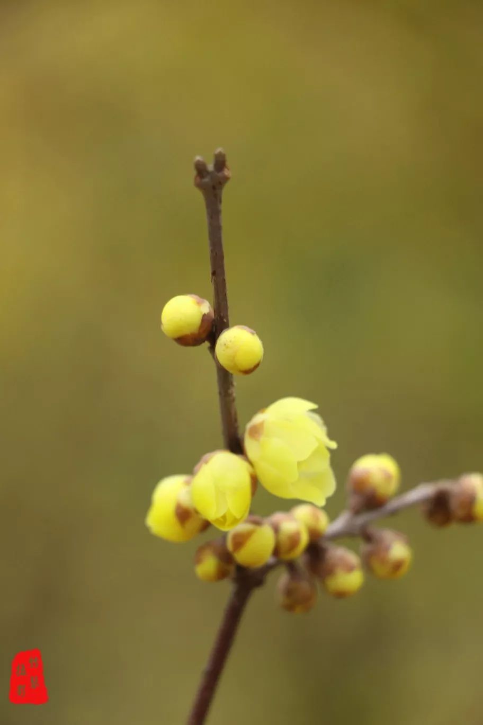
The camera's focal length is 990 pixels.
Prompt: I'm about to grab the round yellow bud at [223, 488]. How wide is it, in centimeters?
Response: The span of the round yellow bud at [223, 488] from edge to edge is 1.0 centimeters.

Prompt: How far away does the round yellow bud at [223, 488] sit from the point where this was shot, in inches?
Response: The round yellow bud at [223, 488] appears at a camera distance of 6.4 inches.

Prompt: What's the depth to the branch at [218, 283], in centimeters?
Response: The branch at [218, 283] has a depth from the camera of 15.1 centimeters.

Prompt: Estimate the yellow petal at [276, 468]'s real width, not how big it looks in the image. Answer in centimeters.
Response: The yellow petal at [276, 468] is roughly 0.7 centimeters across.

